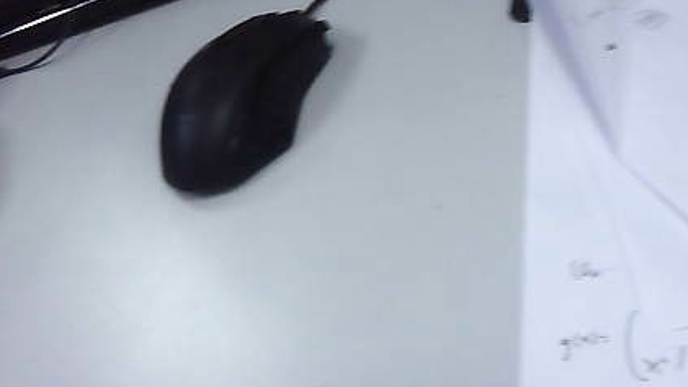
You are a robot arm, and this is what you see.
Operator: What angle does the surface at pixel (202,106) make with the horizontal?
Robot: 16 degrees.
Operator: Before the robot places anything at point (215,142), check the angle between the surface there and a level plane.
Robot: 37 degrees.
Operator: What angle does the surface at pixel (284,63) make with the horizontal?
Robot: 72 degrees.
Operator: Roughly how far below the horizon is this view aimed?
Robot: 42 degrees.
